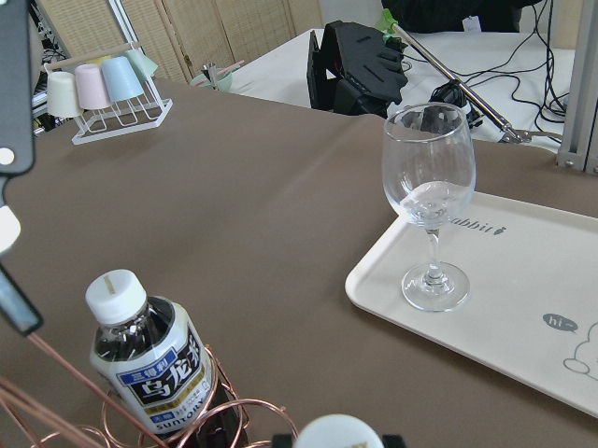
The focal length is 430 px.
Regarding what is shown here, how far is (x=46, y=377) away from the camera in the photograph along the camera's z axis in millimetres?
498

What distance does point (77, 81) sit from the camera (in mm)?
954

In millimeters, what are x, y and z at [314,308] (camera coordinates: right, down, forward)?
(16, 96, 480)

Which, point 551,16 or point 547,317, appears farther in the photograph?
point 551,16

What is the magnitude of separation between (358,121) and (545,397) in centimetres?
55.4

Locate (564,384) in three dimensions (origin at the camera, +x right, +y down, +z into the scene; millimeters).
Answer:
(218, 133, 354)

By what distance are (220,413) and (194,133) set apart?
72.6 centimetres

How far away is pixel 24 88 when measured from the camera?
13.2 cm

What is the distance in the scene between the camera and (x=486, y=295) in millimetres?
439

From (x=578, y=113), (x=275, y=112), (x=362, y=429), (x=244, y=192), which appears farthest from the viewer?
(x=275, y=112)

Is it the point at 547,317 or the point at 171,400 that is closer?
the point at 171,400

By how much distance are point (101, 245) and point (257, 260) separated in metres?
0.283

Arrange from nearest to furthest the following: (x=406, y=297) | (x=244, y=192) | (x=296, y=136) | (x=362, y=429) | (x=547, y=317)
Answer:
(x=362, y=429)
(x=547, y=317)
(x=406, y=297)
(x=244, y=192)
(x=296, y=136)

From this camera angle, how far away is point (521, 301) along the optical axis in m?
0.423

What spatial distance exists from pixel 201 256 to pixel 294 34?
215.5 centimetres

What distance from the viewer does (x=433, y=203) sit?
356 mm

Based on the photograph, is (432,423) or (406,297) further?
(406,297)

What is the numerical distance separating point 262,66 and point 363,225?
43.21 inches

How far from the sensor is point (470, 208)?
0.544 m

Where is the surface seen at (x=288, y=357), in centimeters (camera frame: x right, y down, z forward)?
(-1.2, 13.7, 44.0)

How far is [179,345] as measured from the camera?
270 millimetres

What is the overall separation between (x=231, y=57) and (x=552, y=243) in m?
2.019

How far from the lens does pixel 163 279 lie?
580 millimetres
